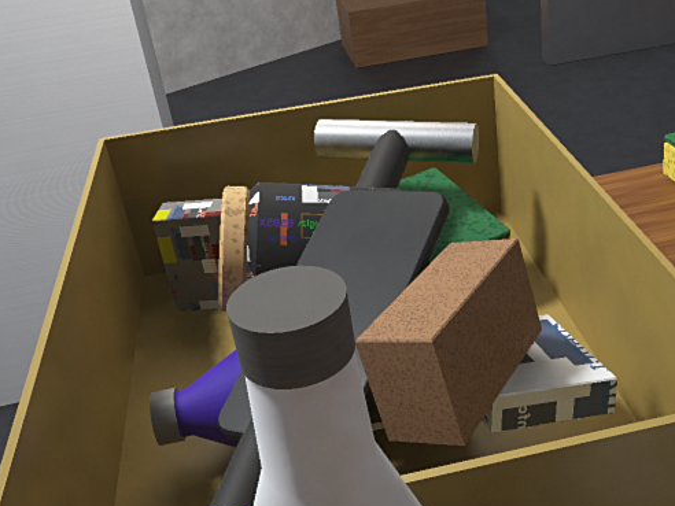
The direct distance between the surface at [314, 154] and the box at [450, 342] works out to 0.336 m.
The surface at [500, 176] and the surface at [264, 484] sit about 0.497 m from each other.
The surface at [500, 176] appears at a camera distance of 0.700 m.
The actual distance between the surface at [572, 429] and the surface at [210, 483] is close to 0.204 m.
The surface at [312, 294] lies at a distance from the surface at [371, 336] of about 0.158 m.
From where the picture was taken, the box at [450, 342] is about 0.365 m away.
